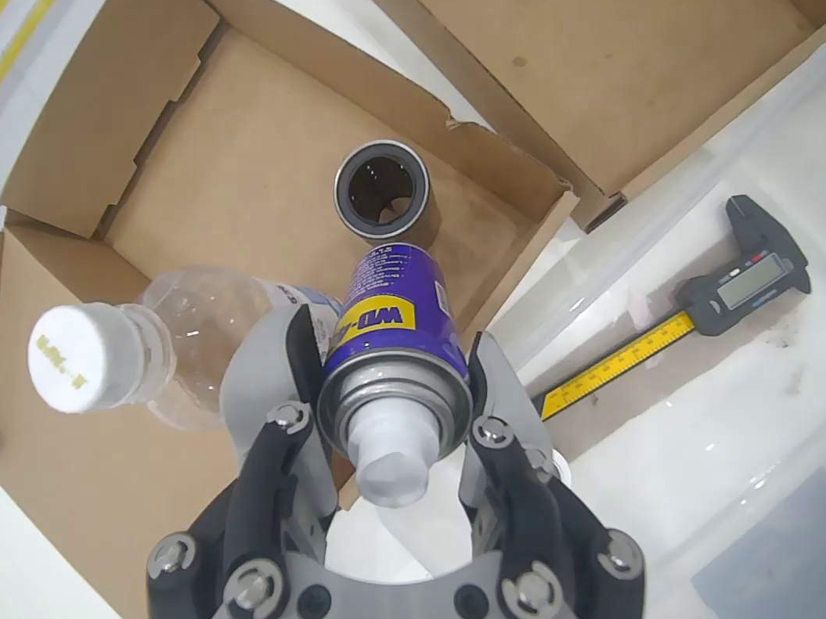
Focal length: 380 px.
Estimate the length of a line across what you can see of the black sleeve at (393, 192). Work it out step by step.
Actual size ≈ 5.4 cm
Edges: (333, 185), (433, 197)
Size in the image = √((433 - 333)² + (197 - 185)²) = 101 px
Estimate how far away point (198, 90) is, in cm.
28.4
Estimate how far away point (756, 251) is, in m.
0.206
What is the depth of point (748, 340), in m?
0.223
